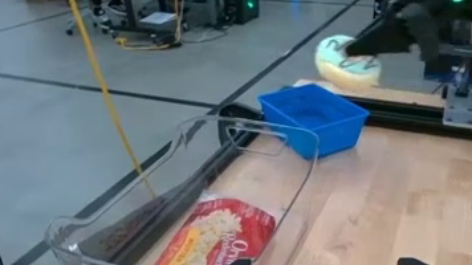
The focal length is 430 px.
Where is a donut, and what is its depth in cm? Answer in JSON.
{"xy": [352, 73], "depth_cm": 51.2}
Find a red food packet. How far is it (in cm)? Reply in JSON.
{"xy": [224, 232], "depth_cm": 45.4}
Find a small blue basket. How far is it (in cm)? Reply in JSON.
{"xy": [304, 106], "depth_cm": 72.2}
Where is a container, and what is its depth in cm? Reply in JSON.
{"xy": [228, 159], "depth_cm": 62.0}
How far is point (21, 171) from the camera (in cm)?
223.2
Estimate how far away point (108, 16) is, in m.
4.423
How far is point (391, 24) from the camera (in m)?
0.496
